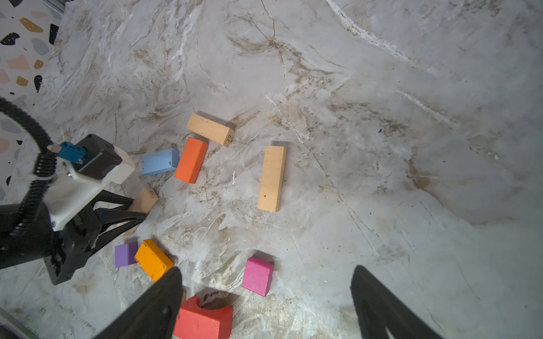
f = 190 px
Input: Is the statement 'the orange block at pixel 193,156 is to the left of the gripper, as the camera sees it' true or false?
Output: true
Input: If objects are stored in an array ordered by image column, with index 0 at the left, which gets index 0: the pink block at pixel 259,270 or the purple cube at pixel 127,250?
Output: the purple cube
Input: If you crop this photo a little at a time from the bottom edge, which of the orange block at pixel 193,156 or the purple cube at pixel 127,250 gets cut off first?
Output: the purple cube
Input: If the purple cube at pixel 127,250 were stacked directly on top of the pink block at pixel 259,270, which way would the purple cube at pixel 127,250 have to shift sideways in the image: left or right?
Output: right
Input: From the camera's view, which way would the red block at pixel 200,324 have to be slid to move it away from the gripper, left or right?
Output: left
